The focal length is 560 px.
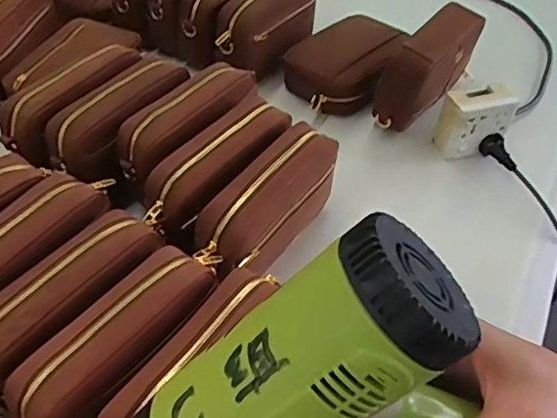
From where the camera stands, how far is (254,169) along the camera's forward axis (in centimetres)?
56.8

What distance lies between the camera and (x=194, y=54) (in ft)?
2.63

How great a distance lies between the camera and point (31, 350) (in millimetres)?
459

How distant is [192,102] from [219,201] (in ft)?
0.46

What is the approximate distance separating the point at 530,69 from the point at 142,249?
55.9 cm

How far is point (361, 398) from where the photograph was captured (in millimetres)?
226

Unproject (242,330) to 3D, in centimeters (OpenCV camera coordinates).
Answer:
(-1.6, 5.5, 25.7)

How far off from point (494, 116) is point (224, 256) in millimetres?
389

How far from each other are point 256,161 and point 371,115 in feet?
0.80

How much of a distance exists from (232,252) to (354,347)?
1.098ft

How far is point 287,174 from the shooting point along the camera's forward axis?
0.56 meters

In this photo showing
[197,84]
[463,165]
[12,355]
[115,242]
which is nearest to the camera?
[12,355]

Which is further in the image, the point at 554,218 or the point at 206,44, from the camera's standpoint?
the point at 206,44

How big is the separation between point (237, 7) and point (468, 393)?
603 mm

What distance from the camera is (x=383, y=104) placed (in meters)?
0.73

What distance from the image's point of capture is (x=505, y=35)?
0.77 metres

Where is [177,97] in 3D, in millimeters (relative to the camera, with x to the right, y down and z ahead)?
(-115, -126, 640)

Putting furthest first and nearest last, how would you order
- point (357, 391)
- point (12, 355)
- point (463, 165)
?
point (463, 165)
point (12, 355)
point (357, 391)

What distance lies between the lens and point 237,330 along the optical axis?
0.26 meters

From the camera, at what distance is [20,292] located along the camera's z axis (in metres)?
0.46

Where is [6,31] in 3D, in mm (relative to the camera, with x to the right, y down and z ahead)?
(-346, -226, 721)

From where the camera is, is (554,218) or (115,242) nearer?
(115,242)

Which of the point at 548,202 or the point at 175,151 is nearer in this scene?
the point at 175,151
